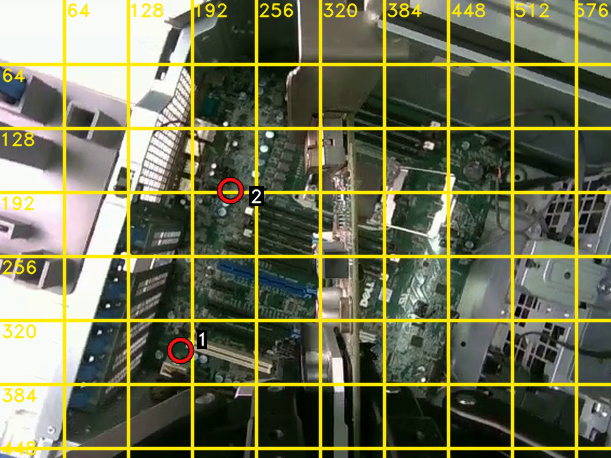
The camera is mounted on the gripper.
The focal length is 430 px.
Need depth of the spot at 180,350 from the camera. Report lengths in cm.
42.1 cm

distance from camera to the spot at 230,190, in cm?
42.2 cm

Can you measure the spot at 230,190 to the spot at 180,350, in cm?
16.8 cm

